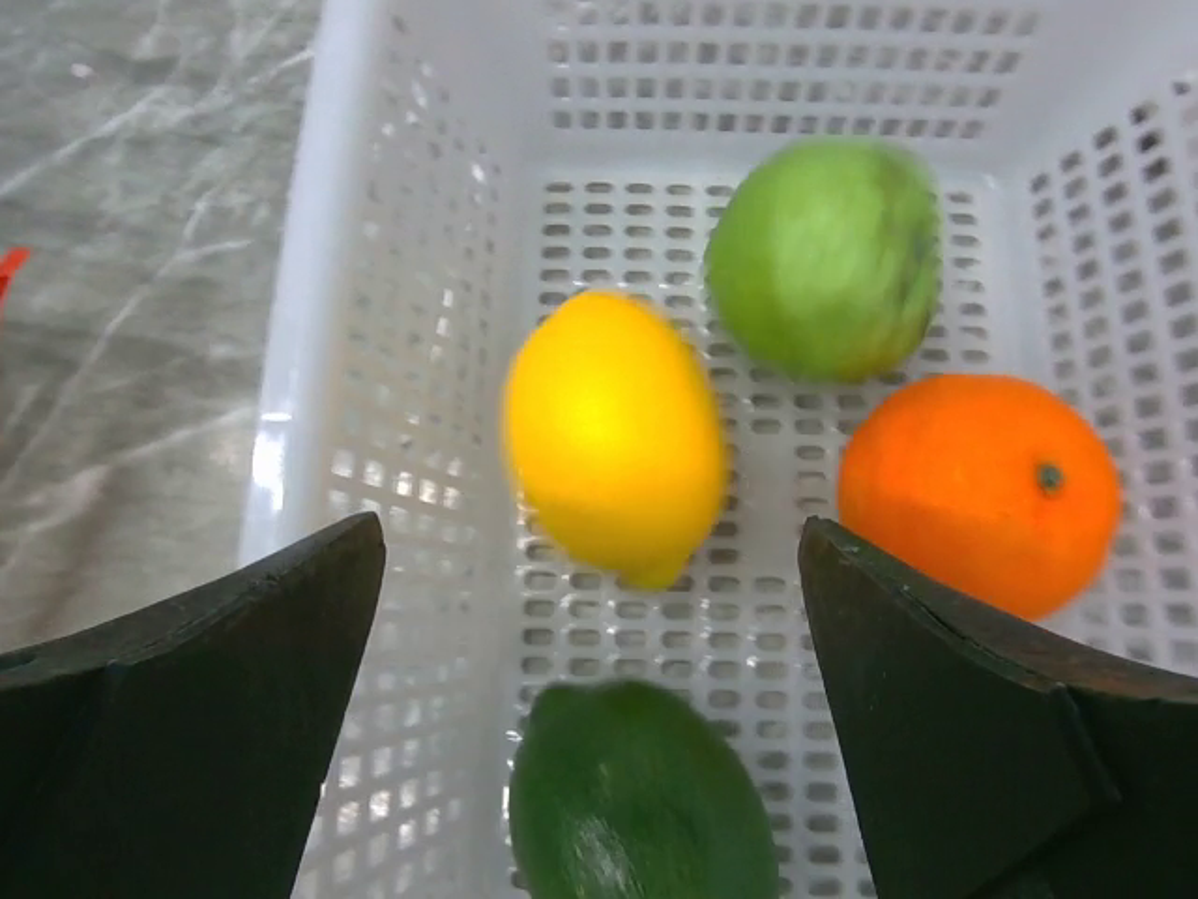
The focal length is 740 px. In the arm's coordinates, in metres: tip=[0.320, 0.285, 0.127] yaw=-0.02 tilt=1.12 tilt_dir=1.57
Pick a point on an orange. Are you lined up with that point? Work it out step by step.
Orange: pixel (978, 491)
Where the gripper would land if lowered vertically: (600, 559)
Error right in the picture ≈ 0.103 m
Error up in the picture ≈ 0.019 m
Picture right, in the arm's axes = (cos(yaw), sin(yaw)) = (cos(-0.02), sin(-0.02)) = (1.000, -0.020)
Picture up, in the arm's axes = (-sin(yaw), cos(yaw)) = (0.020, 1.000)
Move = error right × picture right + error up × picture up = 0.103 × (1.000, -0.020) + 0.019 × (0.020, 1.000) = (0.103, 0.017) m
Goal = tip + move = (0.320, 0.285) + (0.103, 0.017) = (0.423, 0.302) m
Distance to move = √(0.103² + 0.017²) = 0.104 m
Lined up (within 0.02 m)? 0.104 ≥ 0.02, so no
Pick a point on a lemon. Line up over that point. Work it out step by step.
Lemon: pixel (614, 435)
Where the gripper would land if lowered vertically: (600, 559)
Error right in the picture ≈ 0.004 m
Error up in the picture ≈ 0.029 m
Picture right, in the arm's axes = (cos(yaw), sin(yaw)) = (cos(-0.02), sin(-0.02)) = (1.000, -0.020)
Picture up, in the arm's axes = (-sin(yaw), cos(yaw)) = (0.020, 1.000)
Move = error right × picture right + error up × picture up = 0.004 × (1.000, -0.020) + 0.029 × (0.020, 1.000) = (0.005, 0.029) m
Goal = tip + move = (0.320, 0.285) + (0.005, 0.029) = (0.325, 0.314) m
Distance to move = √(0.005² + 0.029²) = 0.029 m
Already lined up (within 0.02 m)? 0.029 ≥ 0.02, so no
